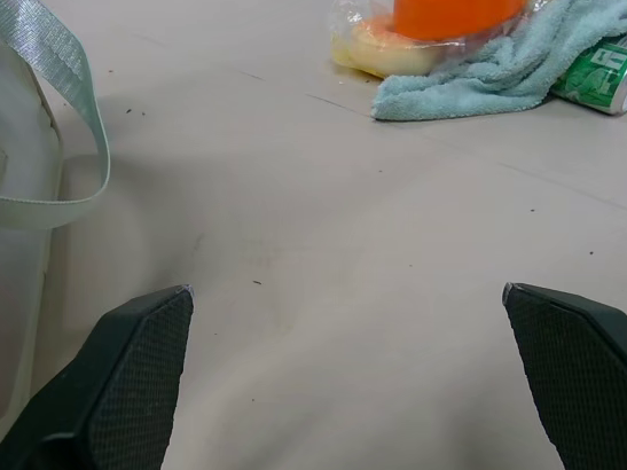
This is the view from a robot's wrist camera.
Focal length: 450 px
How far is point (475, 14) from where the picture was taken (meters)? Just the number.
0.347
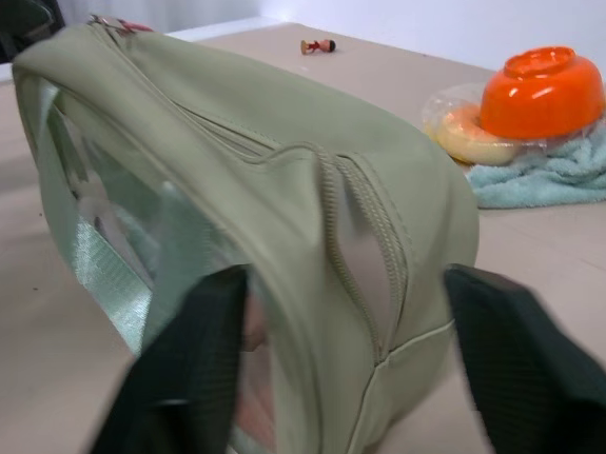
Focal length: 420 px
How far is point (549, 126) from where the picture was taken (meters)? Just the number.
0.364
